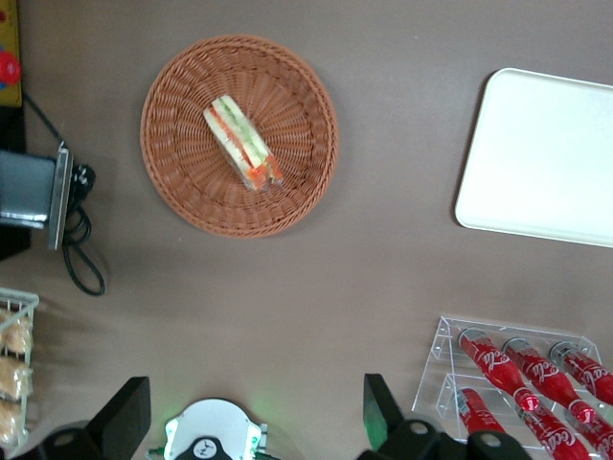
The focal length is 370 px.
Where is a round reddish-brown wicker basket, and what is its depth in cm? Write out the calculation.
Position in the image: (181, 172)
Opposite edges: (239, 35), (239, 237)
Size in the image = 237 - 35 = 202 px
True size ≈ 29.1 cm
Distance from the camera = focal length · true size / size in the image = 370 · 29.1 / 202 = 53.3 cm
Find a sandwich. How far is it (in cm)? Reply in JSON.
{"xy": [242, 142], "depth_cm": 54.2}
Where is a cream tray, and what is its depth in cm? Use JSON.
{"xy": [540, 158], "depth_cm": 62.5}
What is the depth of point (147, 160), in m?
0.545
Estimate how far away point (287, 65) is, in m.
0.529
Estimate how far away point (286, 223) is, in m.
0.591
